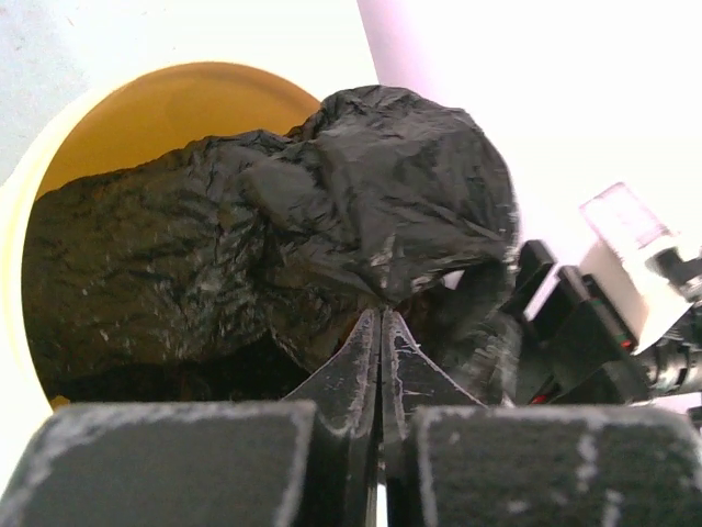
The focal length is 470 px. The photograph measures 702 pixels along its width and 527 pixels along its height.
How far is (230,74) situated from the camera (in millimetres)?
256

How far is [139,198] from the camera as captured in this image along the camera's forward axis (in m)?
0.218

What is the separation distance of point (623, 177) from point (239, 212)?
2.079ft

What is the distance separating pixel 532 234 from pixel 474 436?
78.6 cm

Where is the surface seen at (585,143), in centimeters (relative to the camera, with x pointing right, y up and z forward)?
(34.6, 17.7, 66.9)

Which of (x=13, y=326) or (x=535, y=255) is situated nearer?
(x=13, y=326)

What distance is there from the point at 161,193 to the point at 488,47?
2.126ft

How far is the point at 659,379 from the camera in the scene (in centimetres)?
24.6

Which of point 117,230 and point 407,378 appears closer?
point 407,378

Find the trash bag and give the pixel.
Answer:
(358, 210)

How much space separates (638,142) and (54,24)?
685 mm

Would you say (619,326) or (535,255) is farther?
(535,255)

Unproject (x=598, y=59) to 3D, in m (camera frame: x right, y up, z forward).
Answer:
(0.342, 0.282, 0.624)

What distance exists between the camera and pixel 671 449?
0.030 m

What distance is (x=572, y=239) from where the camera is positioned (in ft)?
2.373

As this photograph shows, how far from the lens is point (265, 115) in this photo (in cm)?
29.9

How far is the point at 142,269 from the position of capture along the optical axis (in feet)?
0.691

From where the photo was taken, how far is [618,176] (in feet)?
2.149
